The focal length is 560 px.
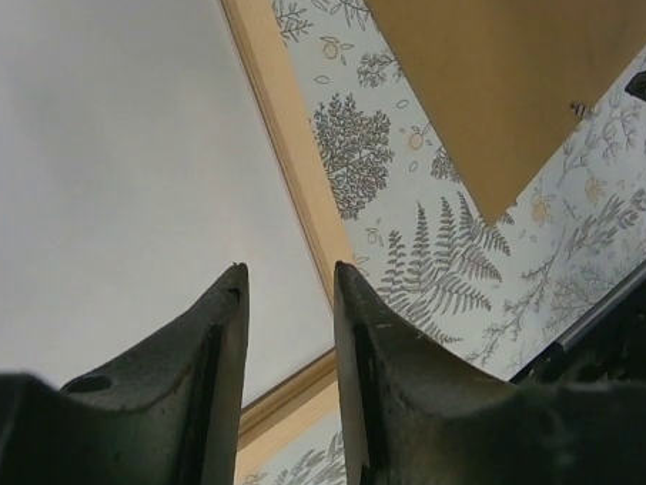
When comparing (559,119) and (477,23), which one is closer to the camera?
(477,23)

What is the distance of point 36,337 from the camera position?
0.22 m

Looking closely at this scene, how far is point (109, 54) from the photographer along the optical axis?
8.17 inches

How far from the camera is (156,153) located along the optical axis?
22.8 cm

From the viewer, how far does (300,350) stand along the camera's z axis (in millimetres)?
293

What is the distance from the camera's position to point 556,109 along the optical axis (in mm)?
357

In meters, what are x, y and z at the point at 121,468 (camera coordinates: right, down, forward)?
(-0.018, 0.021, 0.052)

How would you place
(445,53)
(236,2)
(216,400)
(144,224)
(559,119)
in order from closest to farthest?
(216,400), (236,2), (144,224), (445,53), (559,119)

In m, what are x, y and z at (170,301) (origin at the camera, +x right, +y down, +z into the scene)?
(-0.068, 0.026, 0.248)

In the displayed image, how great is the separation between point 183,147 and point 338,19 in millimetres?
97

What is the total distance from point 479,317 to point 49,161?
27.2 cm

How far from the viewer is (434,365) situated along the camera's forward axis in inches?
3.26

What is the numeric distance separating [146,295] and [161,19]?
0.381ft

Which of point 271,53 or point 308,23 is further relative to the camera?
point 308,23

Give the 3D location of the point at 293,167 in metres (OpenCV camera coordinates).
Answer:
(-0.013, -0.033, 0.246)

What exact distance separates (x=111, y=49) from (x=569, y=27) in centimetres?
27.9

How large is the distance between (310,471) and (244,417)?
66 millimetres

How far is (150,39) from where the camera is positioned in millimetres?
214

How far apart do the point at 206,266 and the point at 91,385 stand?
0.18 m

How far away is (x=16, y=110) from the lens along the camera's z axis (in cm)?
19.5

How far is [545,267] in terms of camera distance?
0.39 meters

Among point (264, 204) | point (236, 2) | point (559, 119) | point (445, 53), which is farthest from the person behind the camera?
point (559, 119)
